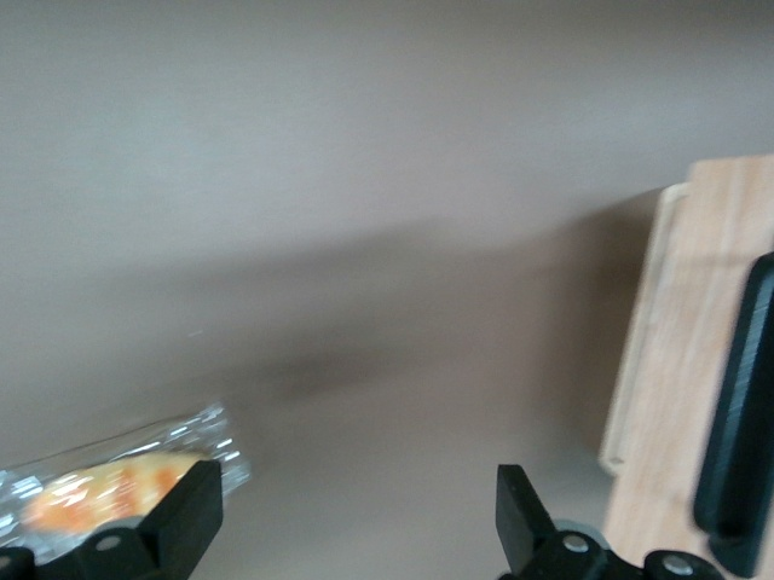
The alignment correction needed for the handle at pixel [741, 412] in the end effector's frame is 23.9 cm to the right and 4.5 cm down.
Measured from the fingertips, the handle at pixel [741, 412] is 27.5 cm away.
